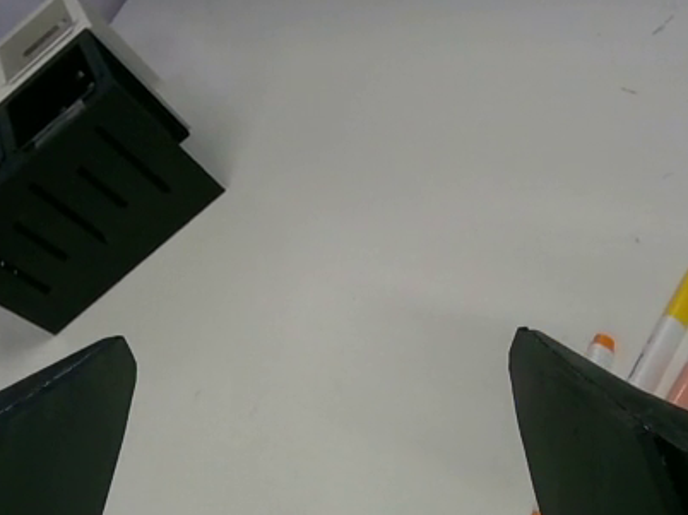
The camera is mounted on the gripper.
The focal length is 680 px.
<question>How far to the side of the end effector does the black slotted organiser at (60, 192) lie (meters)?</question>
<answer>left: 0.195 m</answer>
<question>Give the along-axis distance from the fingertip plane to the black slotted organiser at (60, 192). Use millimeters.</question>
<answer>about 265 mm</answer>
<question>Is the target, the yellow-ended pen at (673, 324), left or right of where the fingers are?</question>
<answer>right</answer>
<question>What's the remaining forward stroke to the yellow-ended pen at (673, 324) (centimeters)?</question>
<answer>about 9.9 cm</answer>
